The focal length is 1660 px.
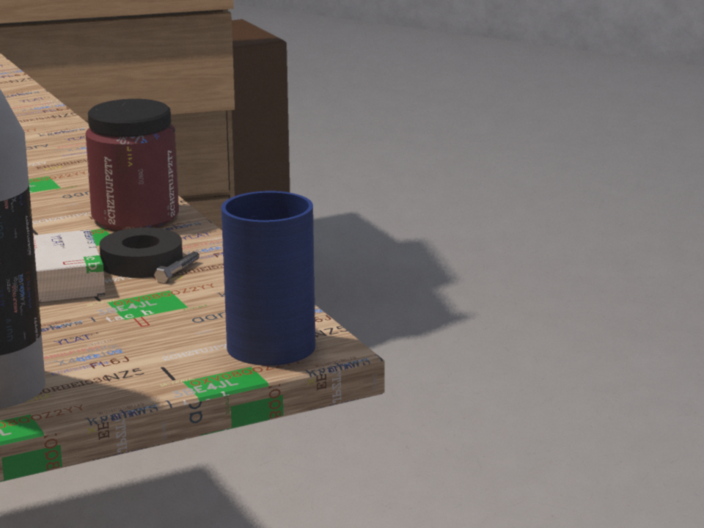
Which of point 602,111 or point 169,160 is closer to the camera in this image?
point 169,160

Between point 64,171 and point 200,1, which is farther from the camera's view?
point 200,1

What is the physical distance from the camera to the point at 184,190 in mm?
2659

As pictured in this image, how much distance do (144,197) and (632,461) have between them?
126.1 cm

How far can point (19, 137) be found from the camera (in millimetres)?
1112

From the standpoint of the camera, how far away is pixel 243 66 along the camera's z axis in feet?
9.525

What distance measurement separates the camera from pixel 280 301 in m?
1.199

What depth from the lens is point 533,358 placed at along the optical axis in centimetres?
286.0

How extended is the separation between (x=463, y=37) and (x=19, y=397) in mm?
3966

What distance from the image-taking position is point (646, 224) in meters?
3.480

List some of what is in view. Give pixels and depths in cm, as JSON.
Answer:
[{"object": "bolt", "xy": [180, 264], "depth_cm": 138.3}]

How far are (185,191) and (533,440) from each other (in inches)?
26.67

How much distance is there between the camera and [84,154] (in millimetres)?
1693

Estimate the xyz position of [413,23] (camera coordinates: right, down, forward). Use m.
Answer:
(0.191, -0.741, 5.116)

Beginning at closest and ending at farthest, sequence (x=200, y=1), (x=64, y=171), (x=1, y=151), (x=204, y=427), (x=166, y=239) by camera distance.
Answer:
(x=1, y=151)
(x=204, y=427)
(x=166, y=239)
(x=64, y=171)
(x=200, y=1)

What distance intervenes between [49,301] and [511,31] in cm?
375.8

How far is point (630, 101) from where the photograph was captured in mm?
4341

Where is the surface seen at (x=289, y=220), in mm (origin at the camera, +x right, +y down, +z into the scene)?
(-44, -31, 1180)
